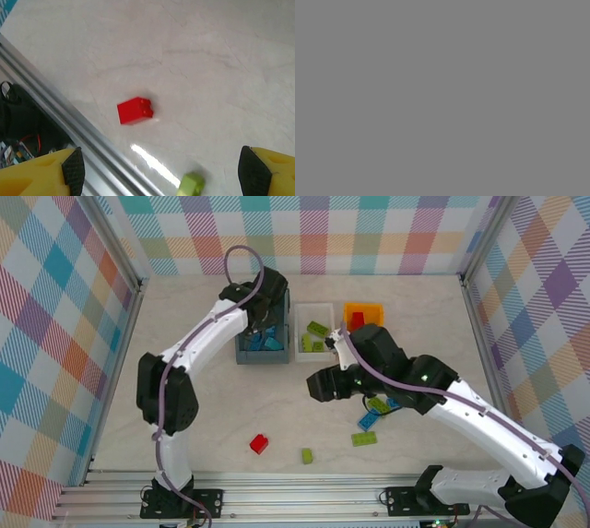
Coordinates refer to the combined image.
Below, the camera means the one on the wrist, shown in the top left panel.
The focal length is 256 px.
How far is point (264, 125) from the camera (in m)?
0.320
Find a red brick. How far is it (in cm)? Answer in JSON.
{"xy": [134, 110], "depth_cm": 36.7}
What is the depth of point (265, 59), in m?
0.338
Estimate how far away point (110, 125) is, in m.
0.417
